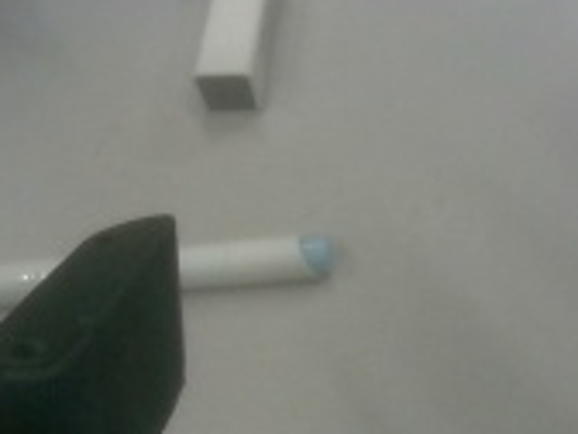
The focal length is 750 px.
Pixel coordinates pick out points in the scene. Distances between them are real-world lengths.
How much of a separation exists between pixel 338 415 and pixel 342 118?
0.099 meters

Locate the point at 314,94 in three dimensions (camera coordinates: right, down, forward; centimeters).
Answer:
(0.9, -4.2, 25.4)

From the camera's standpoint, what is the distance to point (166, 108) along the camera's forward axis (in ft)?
0.859

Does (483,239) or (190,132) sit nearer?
(483,239)

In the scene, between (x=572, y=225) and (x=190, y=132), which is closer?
(x=572, y=225)

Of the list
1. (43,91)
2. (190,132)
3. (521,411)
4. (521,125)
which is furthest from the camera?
(43,91)

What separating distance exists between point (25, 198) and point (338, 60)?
11.4 cm

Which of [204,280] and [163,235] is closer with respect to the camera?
[163,235]

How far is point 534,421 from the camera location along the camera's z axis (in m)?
0.183

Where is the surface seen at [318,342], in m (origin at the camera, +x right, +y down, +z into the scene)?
(0.009, 0.034, 0.205)

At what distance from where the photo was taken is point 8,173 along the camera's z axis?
25.7 centimetres

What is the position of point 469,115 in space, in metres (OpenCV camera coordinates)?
(0.059, -0.033, 0.239)

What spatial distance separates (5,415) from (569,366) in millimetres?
158

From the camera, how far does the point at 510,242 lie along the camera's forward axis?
0.211m

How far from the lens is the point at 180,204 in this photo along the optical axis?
0.782 ft

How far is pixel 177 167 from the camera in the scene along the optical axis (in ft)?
0.811

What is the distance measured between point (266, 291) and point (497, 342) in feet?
0.217

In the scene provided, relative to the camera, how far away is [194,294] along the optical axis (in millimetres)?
220

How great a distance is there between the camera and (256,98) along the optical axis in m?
0.249

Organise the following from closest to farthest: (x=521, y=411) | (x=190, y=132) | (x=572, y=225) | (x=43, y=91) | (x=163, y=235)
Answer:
(x=163, y=235) < (x=521, y=411) < (x=572, y=225) < (x=190, y=132) < (x=43, y=91)

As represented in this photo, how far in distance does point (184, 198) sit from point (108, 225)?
2.5 centimetres

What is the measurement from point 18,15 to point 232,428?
0.630 feet

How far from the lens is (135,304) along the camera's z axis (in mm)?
84
